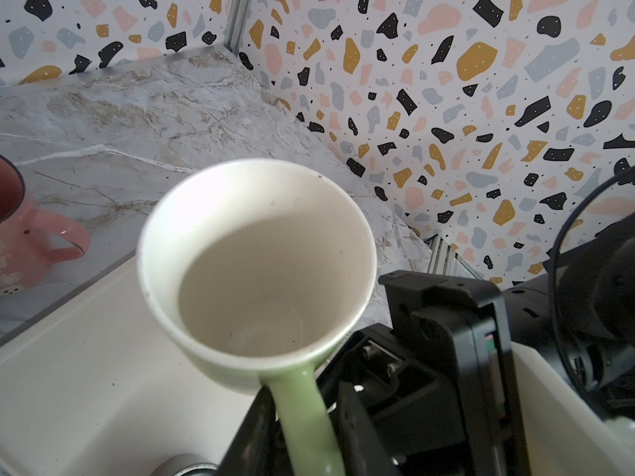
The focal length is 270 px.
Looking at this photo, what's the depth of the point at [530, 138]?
About 58.4 cm from the camera.
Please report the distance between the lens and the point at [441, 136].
I'd say 64.7 cm.
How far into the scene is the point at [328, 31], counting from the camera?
62.4 cm or so.
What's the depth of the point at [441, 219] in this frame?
The depth is 75.0 cm.
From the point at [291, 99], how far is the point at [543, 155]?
roughly 59.8 cm
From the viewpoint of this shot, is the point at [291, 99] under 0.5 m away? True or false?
false
